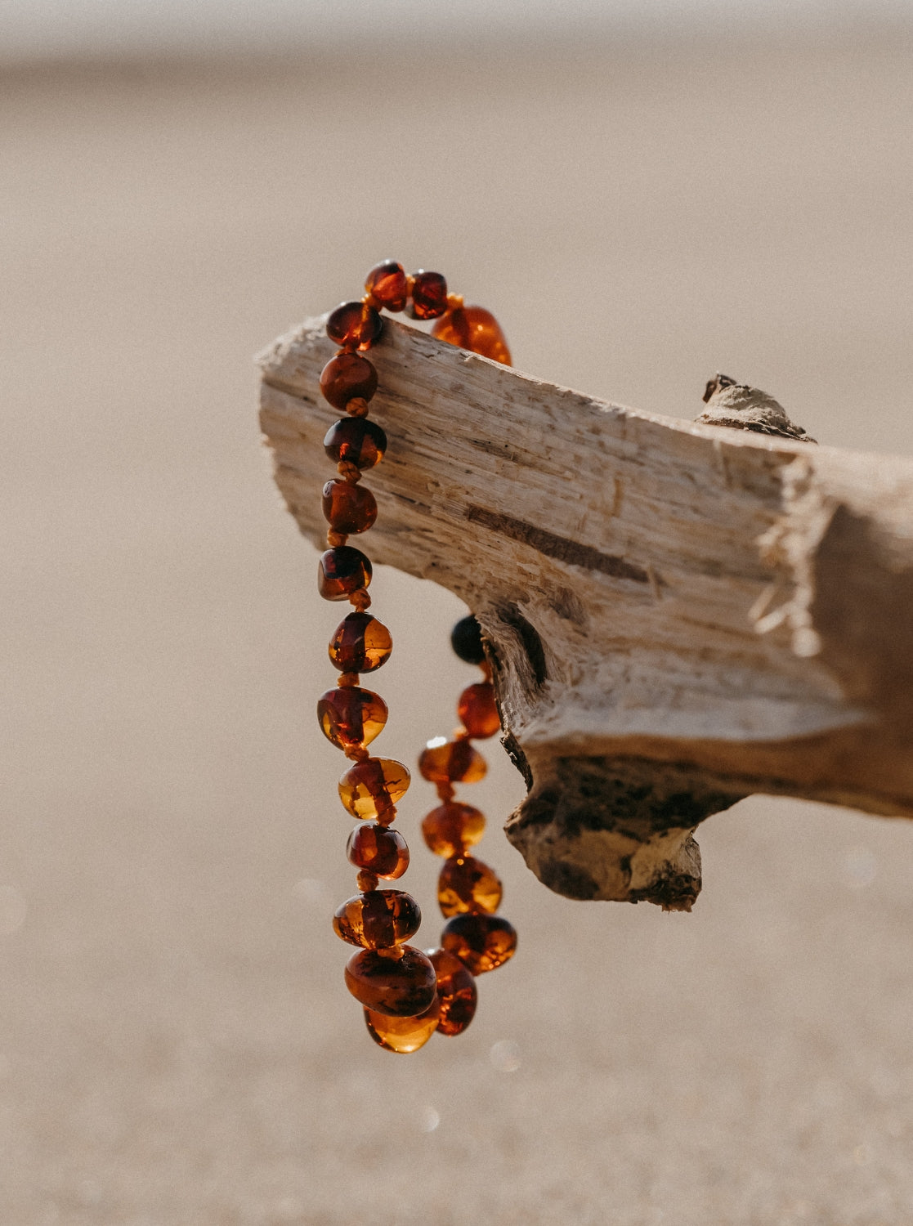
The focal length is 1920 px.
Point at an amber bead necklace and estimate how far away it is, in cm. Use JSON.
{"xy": [360, 713], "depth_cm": 16.4}
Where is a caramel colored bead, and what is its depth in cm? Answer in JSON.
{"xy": [454, 992], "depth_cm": 17.3}
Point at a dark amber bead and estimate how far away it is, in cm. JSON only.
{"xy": [392, 982], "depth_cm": 16.4}
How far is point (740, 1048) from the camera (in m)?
0.221
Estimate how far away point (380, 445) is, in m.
0.159
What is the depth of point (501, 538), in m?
0.156
